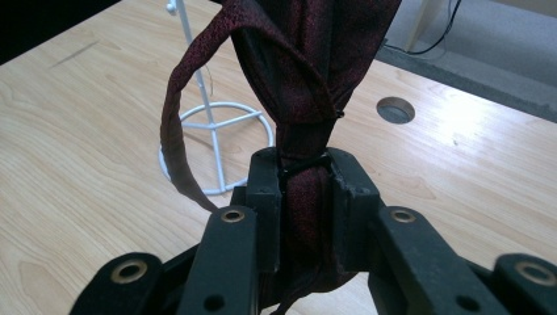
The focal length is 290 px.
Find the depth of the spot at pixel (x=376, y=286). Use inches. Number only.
2.9
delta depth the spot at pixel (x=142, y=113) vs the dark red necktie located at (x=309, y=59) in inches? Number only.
11.8
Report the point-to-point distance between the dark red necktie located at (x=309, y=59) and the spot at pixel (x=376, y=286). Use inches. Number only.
2.5
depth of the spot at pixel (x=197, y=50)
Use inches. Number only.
2.9
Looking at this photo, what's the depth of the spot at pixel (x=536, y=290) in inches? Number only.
2.0
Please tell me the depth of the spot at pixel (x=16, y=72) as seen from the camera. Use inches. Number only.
17.0
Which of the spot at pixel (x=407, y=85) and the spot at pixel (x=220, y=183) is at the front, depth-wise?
spot at pixel (x=220, y=183)
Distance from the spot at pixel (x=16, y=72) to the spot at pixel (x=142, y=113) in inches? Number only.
9.3
